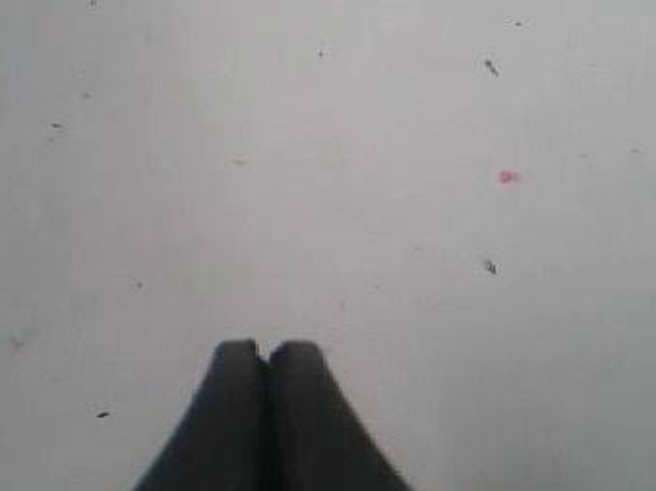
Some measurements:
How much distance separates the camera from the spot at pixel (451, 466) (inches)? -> 8.8
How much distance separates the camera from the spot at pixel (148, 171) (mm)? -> 280
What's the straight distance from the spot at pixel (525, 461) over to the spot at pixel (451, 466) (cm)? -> 1.6
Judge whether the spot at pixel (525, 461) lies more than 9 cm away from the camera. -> Yes.
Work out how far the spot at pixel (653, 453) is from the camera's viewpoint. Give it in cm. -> 22.5
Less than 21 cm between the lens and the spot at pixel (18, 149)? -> No.
